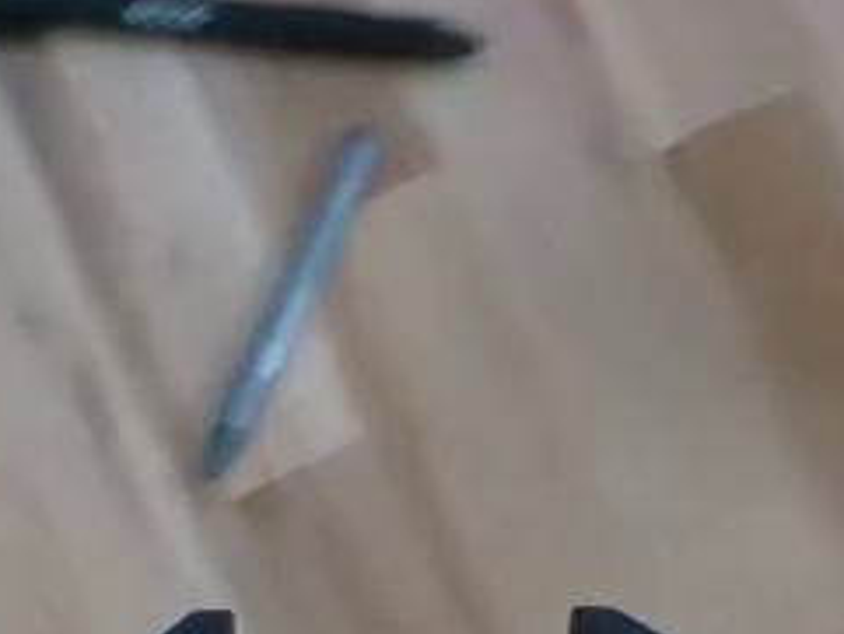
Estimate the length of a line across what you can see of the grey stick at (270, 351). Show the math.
Actual span ≈ 8.9 cm
Endpoints: (212, 481), (371, 130)
Apparent span = √((371 - 212)² + (481 - 130)²) = 385 px
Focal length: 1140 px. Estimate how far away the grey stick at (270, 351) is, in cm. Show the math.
Depth = focal length · actual span / apparent span = 1140 · 8.9 / 385 = 26.4 cm
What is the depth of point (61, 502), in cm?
26.7
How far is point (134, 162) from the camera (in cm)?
26.9
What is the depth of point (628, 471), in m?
0.260
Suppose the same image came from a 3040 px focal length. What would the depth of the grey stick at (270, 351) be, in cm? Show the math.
Depth = focal length · actual span / apparent span = 3040 · 8.9 / 385 = 70.3 cm
